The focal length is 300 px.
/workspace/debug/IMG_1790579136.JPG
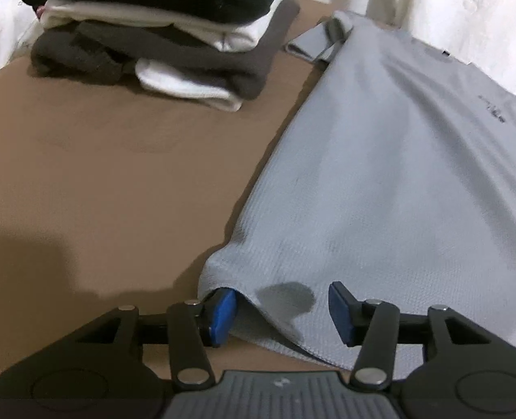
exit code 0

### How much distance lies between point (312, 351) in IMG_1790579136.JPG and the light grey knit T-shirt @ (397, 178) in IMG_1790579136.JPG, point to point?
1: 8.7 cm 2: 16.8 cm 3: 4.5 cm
2: 16.8 cm

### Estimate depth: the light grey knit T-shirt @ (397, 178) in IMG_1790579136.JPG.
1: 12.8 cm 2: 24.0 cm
2: 24.0 cm

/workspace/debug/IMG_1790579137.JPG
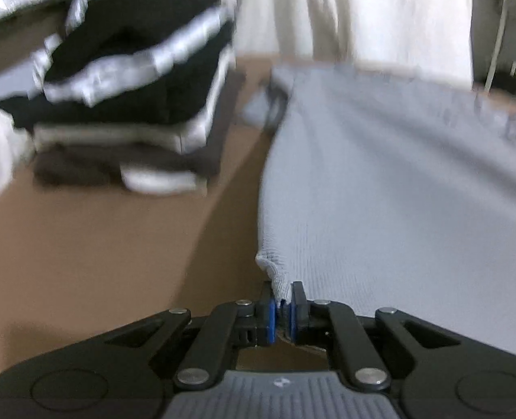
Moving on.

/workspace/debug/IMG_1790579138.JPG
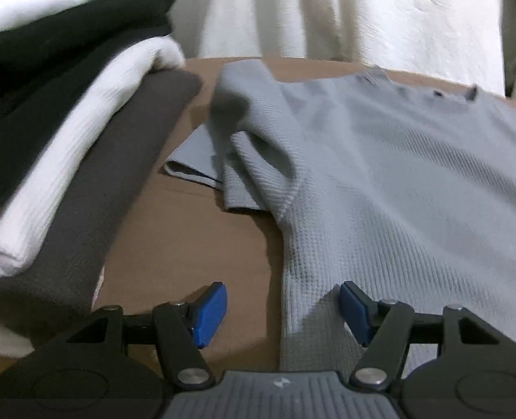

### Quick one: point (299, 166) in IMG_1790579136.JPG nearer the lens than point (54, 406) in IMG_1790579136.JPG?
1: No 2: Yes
1: No

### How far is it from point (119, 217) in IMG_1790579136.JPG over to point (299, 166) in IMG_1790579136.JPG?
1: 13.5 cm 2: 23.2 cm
1: 13.5 cm

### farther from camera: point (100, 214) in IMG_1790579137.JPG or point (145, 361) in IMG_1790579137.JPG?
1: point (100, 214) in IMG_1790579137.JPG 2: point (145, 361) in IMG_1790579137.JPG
1: point (100, 214) in IMG_1790579137.JPG

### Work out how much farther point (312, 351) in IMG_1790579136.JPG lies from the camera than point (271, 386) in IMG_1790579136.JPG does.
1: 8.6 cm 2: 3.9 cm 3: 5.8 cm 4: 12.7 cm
1: 8.6 cm

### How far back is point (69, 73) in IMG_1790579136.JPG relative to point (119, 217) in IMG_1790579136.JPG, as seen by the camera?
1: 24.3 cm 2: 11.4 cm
2: 11.4 cm

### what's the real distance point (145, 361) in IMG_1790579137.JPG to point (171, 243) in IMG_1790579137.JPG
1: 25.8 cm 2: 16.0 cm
1: 25.8 cm

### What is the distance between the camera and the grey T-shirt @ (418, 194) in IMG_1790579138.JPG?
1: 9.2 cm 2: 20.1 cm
2: 20.1 cm

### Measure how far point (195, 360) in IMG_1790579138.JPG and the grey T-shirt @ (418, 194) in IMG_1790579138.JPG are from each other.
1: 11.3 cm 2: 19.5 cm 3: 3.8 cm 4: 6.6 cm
2: 19.5 cm

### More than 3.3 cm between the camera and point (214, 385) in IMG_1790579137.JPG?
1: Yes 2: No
1: Yes

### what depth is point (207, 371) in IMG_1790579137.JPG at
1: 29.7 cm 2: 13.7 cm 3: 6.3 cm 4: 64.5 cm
3: 6.3 cm

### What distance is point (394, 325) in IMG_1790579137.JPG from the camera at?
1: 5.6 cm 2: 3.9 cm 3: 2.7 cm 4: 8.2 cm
4: 8.2 cm

